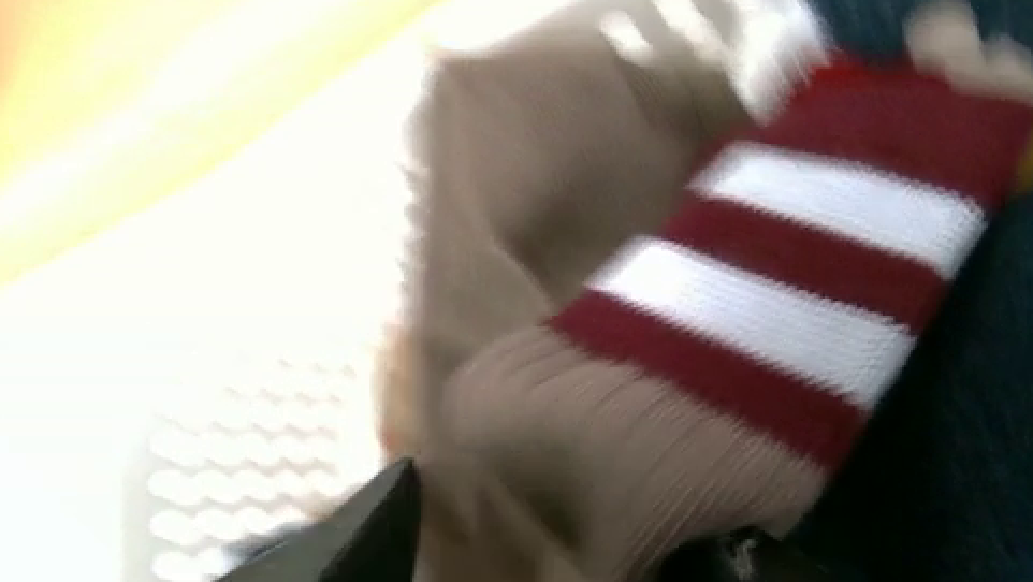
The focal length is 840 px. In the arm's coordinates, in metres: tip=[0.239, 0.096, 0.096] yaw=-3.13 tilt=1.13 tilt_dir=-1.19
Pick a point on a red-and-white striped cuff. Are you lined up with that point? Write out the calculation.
Red-and-white striped cuff: at (774, 295)
Where the gripper would land if lowered straight down: (537, 471)
Gap right in the picture ≈ 0.049 m
Gap up in the picture ≈ 0.023 m
Picture right, in the arm's axes = (cos(yaw), sin(yaw)) = (cos(-3.13), sin(-3.13)) = (-1.000, -0.012)
Picture up, in the arm's axes = (-sin(yaw), cos(yaw)) = (0.012, -1.000)
Move = gap right × picture right + gap up × picture up = 0.049 × (-1.000, -0.012) + 0.023 × (0.012, -1.000) = (-0.049, -0.024) m
Goal = tip + move = (0.239, 0.096) + (-0.049, -0.024) = (0.190, 0.072) m
Distance to move = √((-0.049)² + (-0.024)²) = 0.055 m
Lined up (within 0.02 m)? 0.055 ≥ 0.02, so no
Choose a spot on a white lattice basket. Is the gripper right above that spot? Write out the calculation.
White lattice basket: at (248, 458)
Where the gripper would land if lowered straight down: (537, 471)
Gap right in the picture ≈ -0.143 m
Gap up in the picture ≈ 0.003 m
Picture right, in the arm's axes = (cos(yaw), sin(yaw)) = (cos(-3.13), sin(-3.13)) = (-1.000, -0.012)
Picture up, in the arm's axes = (-sin(yaw), cos(yaw)) = (0.012, -1.000)
Move = gap right × picture right + gap up × picture up = -0.143 × (-1.000, -0.012) + 0.003 × (0.012, -1.000) = (0.143, -0.001) m
Goal = tip + move = (0.239, 0.096) + (0.143, -0.001) = (0.382, 0.095) m
Distance to move = √(0.143² + (-0.001)²) = 0.143 m
Lined up (within 0.02 m)? 0.143 ≥ 0.02, so no
